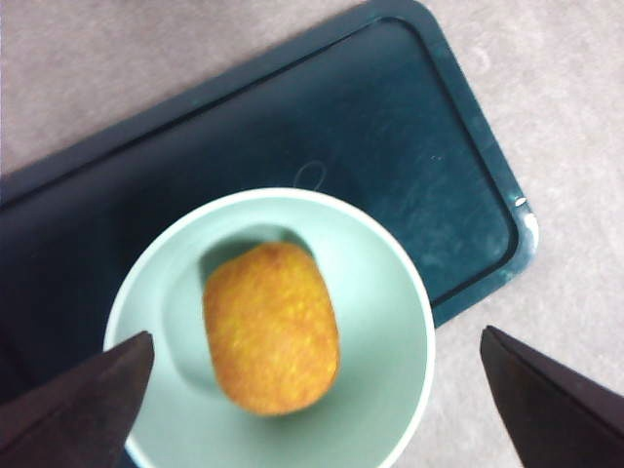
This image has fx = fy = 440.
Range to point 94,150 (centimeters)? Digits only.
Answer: 20.8
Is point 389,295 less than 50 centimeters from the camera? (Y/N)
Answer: Y
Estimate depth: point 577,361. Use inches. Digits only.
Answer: 10.1
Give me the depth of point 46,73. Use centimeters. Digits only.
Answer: 21.1
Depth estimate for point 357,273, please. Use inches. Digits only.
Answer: 8.1
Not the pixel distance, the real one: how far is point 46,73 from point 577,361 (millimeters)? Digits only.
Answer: 319
